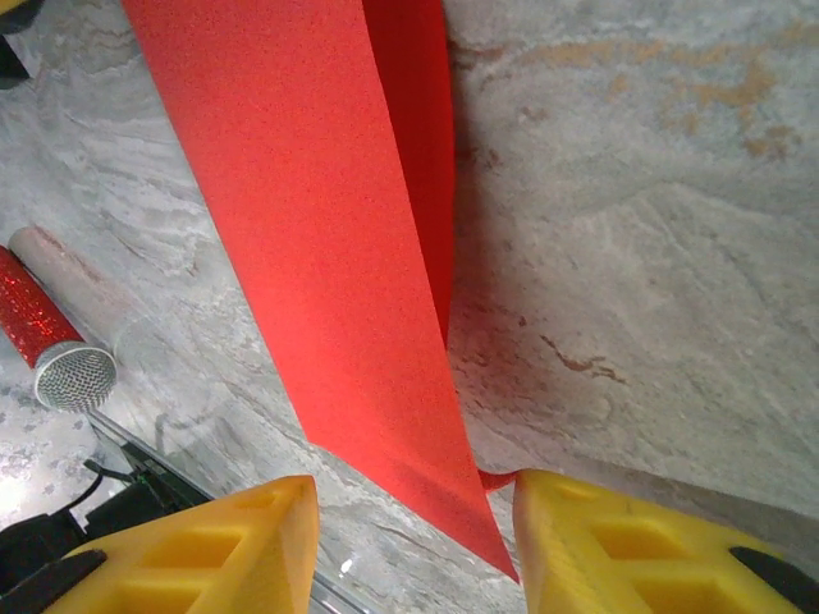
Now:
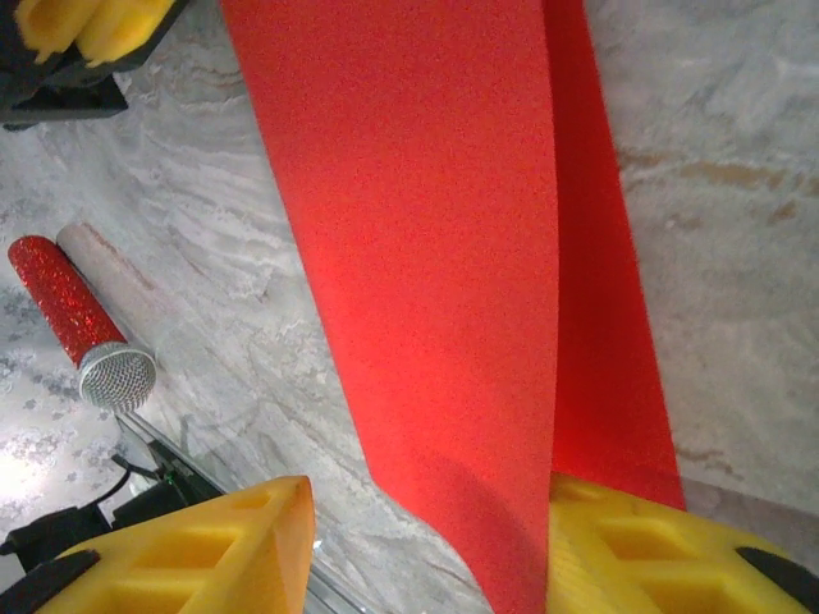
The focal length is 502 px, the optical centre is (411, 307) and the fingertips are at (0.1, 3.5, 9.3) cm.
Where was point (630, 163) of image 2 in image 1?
[477, 59]
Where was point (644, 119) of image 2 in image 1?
[483, 9]
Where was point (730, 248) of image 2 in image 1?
[576, 135]
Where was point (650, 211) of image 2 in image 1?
[503, 109]
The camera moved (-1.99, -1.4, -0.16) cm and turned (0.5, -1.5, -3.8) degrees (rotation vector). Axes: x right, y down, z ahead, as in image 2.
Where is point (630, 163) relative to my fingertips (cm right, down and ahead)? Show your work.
Match in image 1: (477, 59)
Lens distortion: small
Corrected for the turn = (477, 59) rotated by (-0.5, 1.5, 3.8) degrees = (506, 69)
Disparity in x = 506 − 630 = -124 px
Pixels from centre = 506 − 411 = 95 px
Depth = (focal length × move right − pixels from centre × move ahead) / disparity = (502 × (-1.99) − 95 × (-0.16)) / (-124) = (-998.98 − (-15.2)) / (-124) = -983.78 / (-124) = 7.9 cm
Right of the camera = (x − centre x) × depth / focal length = (630 − 411) × 7.9 / 502 = 3.4 cm
Down from the camera = (y − centre y) × depth / focal length = (163 − 307) × 7.9 / 502 = -2.3 cm
From the fingertips = (right, down, depth) − fingertips = (3.4, -2.3, 7.9) − (0.1, 3.5, 9.3) = (3.3, -5.8, -1.4) cm
Between the fingers? no
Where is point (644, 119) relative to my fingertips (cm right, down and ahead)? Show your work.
Match in image 1: (483, 9)
Lens distortion: small
Corrected for the turn = (483, 9) rotated by (-0.5, 1.5, 3.8) degrees = (516, 19)
Disparity in x = 516 − 644 = -128 px
Pixels from centre = 516 − 411 = 105 px
Depth = (focal length × move right − pixels from centre × move ahead) / disparity = (502 × (-1.99) − 105 × (-0.16)) / (-128) = (-998.98 − (-16.8)) / (-128) = -982.18 / (-128) = 7.7 cm
Right of the camera = (x − centre x) × depth / focal length = (644 − 411) × 7.7 / 502 = 3.6 cm
Down from the camera = (y − centre y) × depth / focal length = (119 − 307) × 7.7 / 502 = -2.9 cm
From the fingertips = (right, down, depth) − fingertips = (3.6, -2.9, 7.7) − (0.1, 3.5, 9.3) = (3.5, -6.4, -1.6) cm
Between the fingers? no
